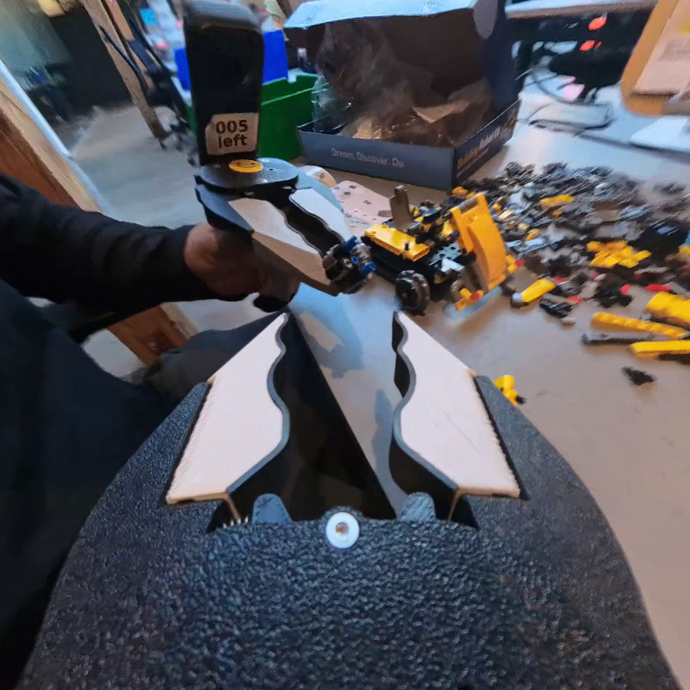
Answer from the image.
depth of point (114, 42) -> 317.3 cm
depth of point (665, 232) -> 27.2 cm
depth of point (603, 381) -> 21.3 cm
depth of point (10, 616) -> 13.6 cm
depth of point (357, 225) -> 39.9 cm
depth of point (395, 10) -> 34.9 cm
